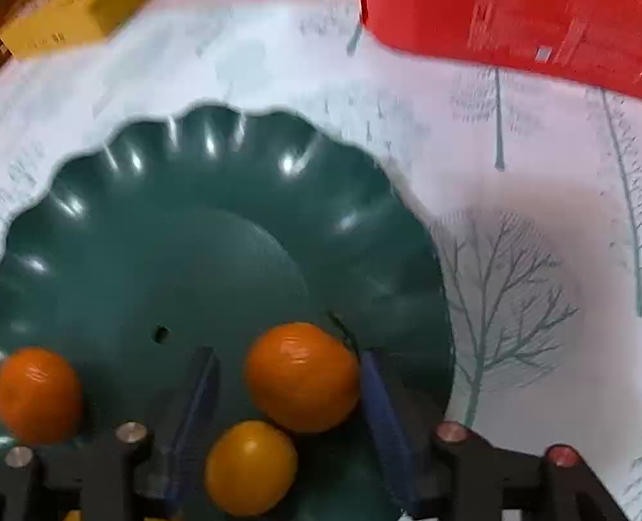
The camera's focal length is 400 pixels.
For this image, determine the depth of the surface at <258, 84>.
~9.1 inches.
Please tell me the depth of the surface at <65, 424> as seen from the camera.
~5.2 inches.
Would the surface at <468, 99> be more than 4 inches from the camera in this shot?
Yes.
